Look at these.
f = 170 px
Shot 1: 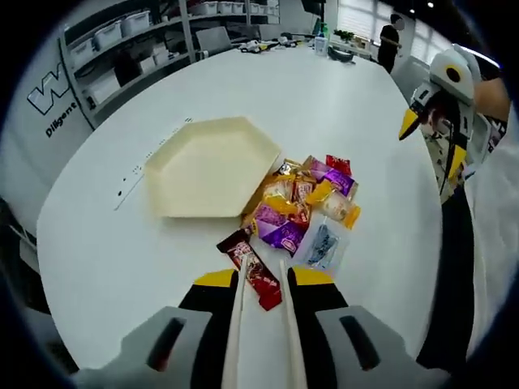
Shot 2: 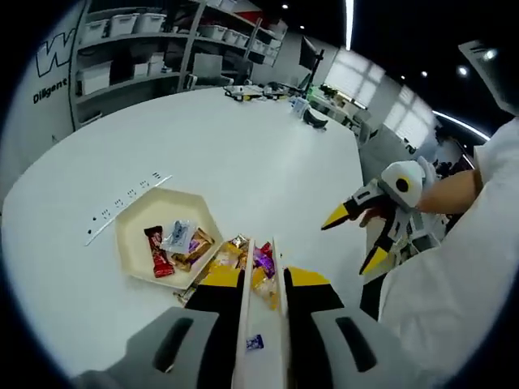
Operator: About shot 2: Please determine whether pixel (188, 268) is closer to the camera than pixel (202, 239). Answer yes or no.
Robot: Yes.
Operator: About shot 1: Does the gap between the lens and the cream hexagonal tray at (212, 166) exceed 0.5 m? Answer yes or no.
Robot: No.
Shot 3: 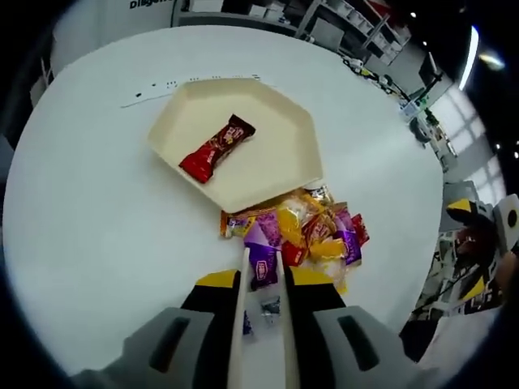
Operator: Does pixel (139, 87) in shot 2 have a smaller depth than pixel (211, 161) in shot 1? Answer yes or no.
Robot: No.
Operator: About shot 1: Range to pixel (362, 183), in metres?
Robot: 0.241 m.
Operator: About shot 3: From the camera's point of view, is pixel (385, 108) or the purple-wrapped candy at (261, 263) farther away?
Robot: Pixel (385, 108).
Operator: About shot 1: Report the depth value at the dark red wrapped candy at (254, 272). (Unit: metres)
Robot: 0.168 m.
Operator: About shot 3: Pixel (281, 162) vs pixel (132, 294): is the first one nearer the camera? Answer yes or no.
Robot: No.
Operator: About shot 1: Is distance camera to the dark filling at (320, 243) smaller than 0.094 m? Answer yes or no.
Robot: No.
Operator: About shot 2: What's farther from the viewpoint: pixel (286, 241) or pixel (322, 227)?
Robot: Pixel (286, 241).
